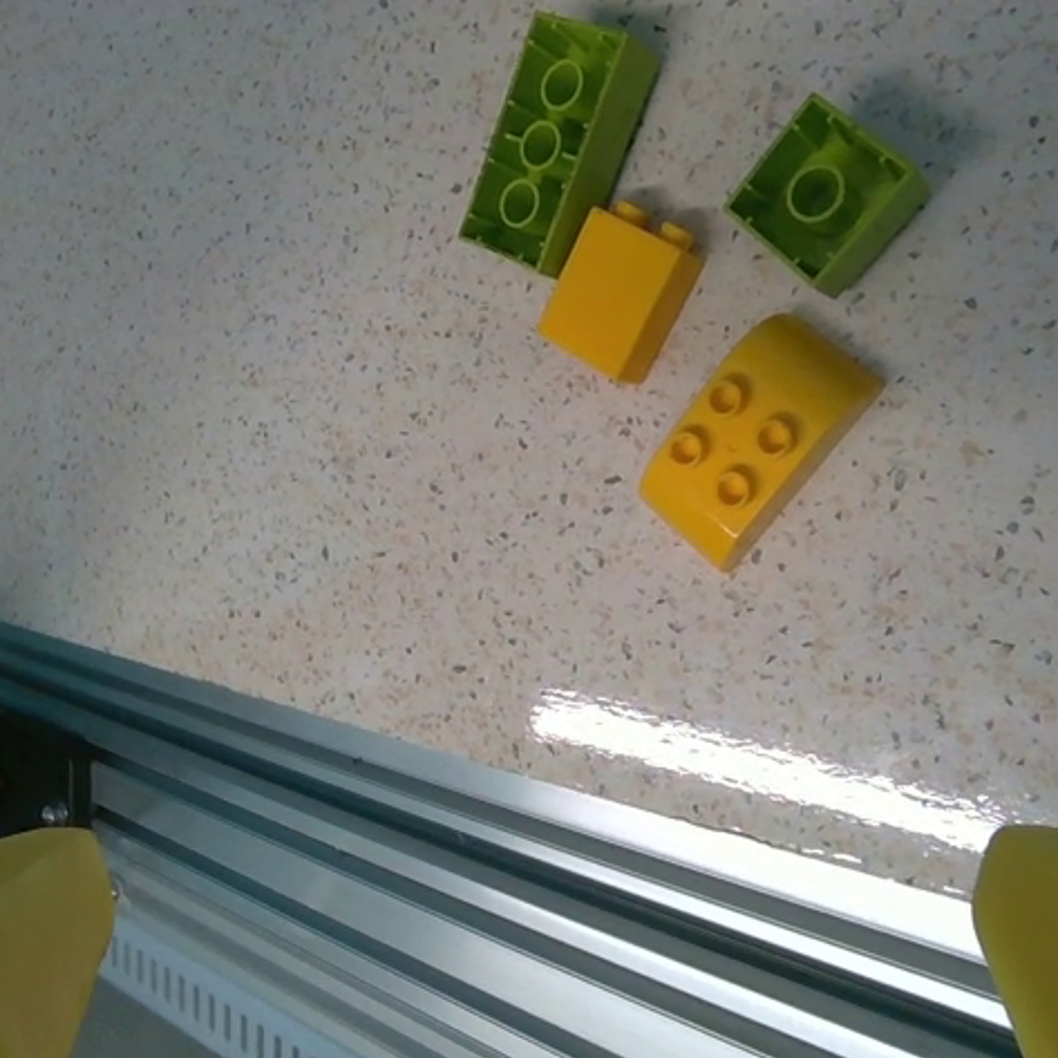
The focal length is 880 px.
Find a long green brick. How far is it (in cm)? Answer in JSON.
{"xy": [580, 88], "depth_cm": 23.1}
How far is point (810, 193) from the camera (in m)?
0.204
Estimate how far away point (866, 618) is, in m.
0.221
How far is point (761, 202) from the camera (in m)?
0.210
